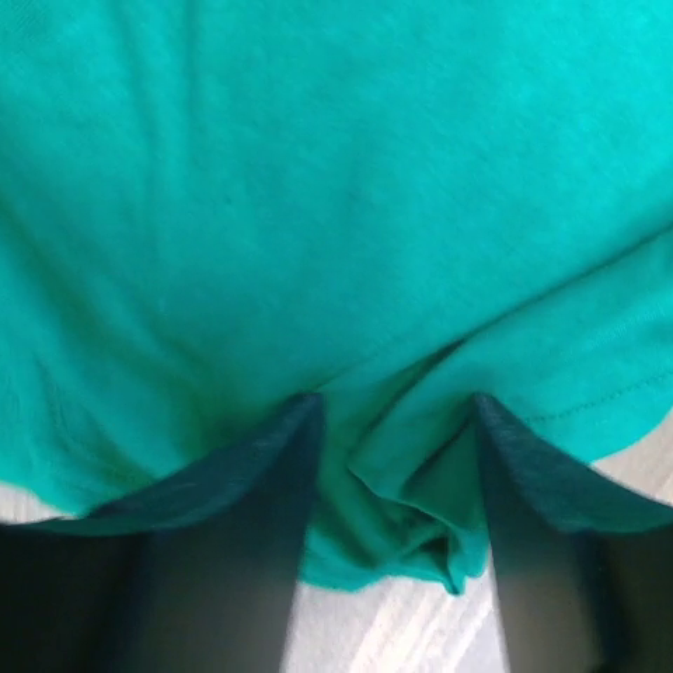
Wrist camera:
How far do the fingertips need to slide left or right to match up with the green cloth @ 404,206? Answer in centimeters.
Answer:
0.2 cm right
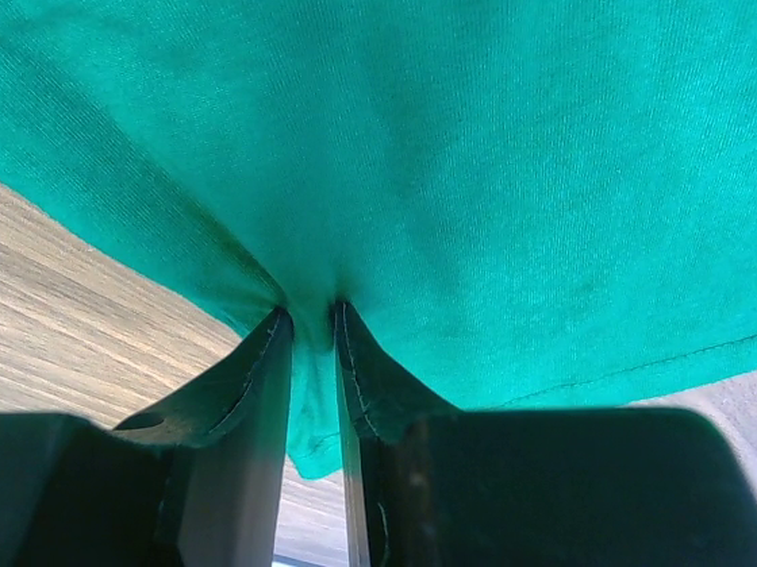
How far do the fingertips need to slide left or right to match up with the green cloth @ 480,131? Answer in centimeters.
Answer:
3.8 cm right
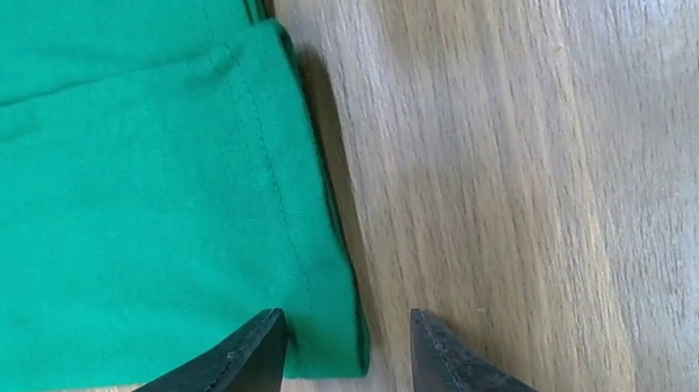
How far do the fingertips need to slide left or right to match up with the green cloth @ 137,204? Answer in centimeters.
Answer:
7.0 cm left
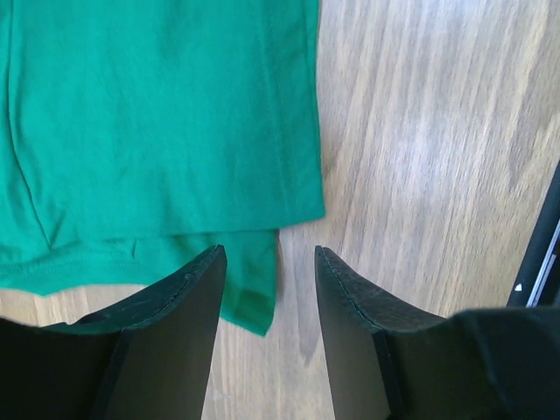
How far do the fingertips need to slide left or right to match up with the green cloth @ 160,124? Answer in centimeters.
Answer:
5.7 cm left
